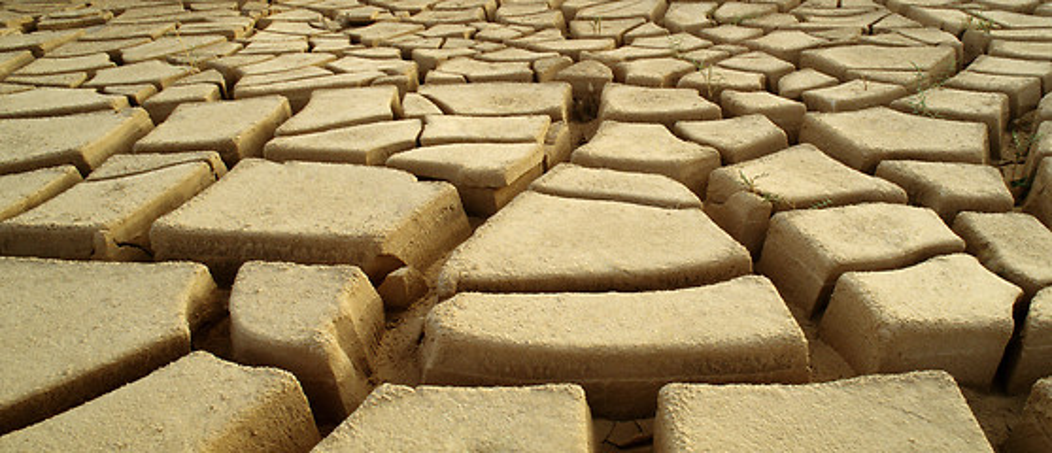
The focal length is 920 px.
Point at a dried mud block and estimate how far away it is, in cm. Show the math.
Position in the image: (618, 340)
Endpoints: (425, 344), (803, 340)
Size in pixels = √((803 - 425)² + (344 - 340)²) = 378 px
Physical size ≈ 25.0 cm
Distance = focal length × physical size / size in pixels = 920 × 25.0 / 378 = 60.8 cm
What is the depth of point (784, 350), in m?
0.603
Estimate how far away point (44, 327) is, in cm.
64.4
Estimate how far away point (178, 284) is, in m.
0.686
